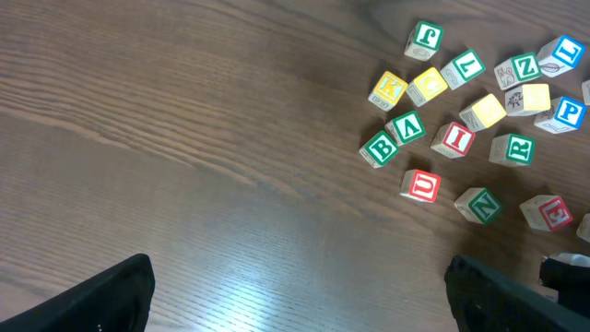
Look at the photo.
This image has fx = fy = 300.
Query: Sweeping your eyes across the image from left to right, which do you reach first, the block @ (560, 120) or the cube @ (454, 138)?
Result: The cube.
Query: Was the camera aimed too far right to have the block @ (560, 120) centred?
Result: No.
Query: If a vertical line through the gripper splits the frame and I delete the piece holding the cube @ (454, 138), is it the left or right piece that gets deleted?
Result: Right.
